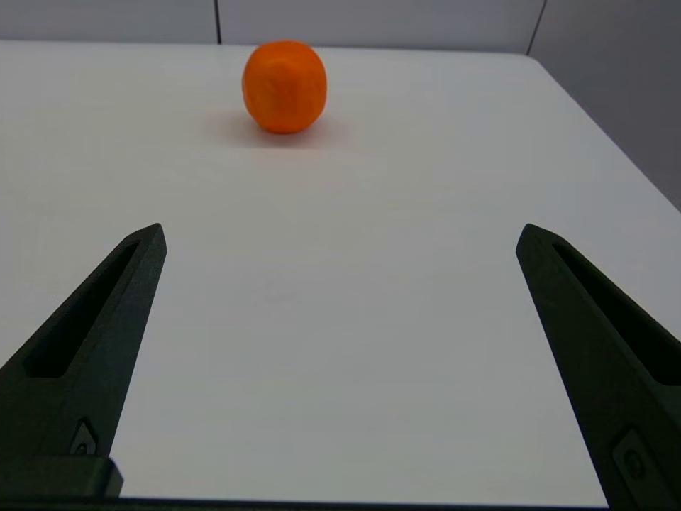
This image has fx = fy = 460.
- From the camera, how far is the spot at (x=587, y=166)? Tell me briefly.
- The estimated depth of the spot at (x=587, y=166) from the camera is 41.7 centimetres.
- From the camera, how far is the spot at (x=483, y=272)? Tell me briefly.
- The estimated depth of the spot at (x=483, y=272) from the camera is 29.9 centimetres.
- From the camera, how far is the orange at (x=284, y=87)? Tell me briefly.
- The estimated depth of the orange at (x=284, y=87) from the camera is 36.4 centimetres.
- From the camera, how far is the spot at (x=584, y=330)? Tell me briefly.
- The estimated depth of the spot at (x=584, y=330) from the camera is 10.0 centimetres.
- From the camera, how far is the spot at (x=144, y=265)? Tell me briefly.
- The estimated depth of the spot at (x=144, y=265) from the camera is 10.9 centimetres.
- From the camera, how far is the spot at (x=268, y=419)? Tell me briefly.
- The estimated depth of the spot at (x=268, y=419) from the camera is 20.9 centimetres.
